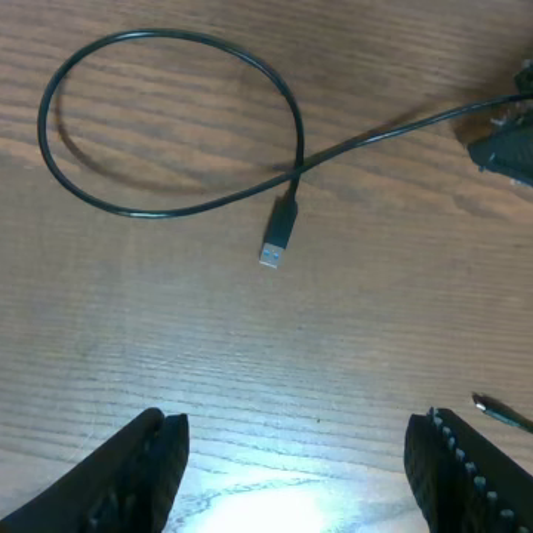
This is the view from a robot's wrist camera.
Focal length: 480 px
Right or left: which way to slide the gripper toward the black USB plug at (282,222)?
Left.
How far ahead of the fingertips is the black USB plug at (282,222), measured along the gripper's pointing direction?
21.6 cm.
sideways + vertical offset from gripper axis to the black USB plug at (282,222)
Left 1.1 cm; down 3.7 cm.
